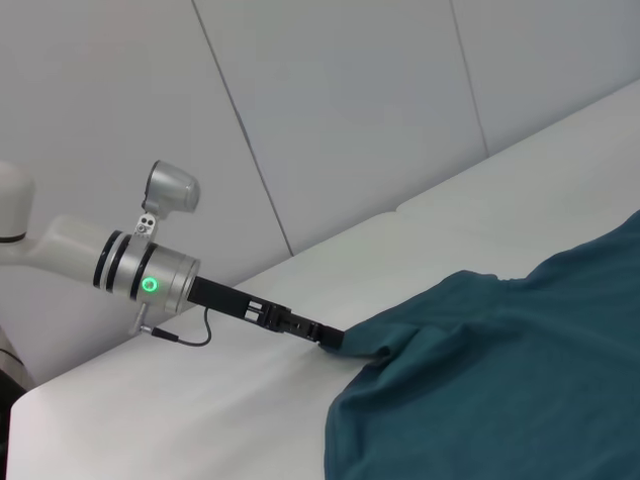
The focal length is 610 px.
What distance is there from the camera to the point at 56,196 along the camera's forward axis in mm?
819

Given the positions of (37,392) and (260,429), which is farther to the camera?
(37,392)

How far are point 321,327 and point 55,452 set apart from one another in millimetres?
322

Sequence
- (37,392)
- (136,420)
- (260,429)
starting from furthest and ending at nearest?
1. (37,392)
2. (136,420)
3. (260,429)

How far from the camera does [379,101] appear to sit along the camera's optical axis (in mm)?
968

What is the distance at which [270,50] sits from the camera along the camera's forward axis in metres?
0.882

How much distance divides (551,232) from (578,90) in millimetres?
522

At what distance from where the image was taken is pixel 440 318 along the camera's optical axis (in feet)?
2.007

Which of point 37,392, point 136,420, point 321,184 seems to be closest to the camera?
point 136,420

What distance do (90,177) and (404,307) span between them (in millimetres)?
460

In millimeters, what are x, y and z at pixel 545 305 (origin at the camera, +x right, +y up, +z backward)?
(209, -61, -570)

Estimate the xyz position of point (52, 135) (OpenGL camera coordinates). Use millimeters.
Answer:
(-344, 134, -799)

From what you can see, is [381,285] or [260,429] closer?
[260,429]

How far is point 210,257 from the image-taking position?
0.920 metres

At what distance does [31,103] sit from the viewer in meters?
0.780

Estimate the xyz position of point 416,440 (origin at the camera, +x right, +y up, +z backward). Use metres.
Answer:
(0.073, -0.153, -0.469)

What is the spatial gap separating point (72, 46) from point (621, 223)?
0.689 meters

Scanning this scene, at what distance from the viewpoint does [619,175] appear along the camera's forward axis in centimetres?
79.9

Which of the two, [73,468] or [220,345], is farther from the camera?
[220,345]

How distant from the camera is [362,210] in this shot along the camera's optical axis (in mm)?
999

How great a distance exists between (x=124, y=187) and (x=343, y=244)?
32.3cm

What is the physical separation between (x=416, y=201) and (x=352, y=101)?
0.617 ft

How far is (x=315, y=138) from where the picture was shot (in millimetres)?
942
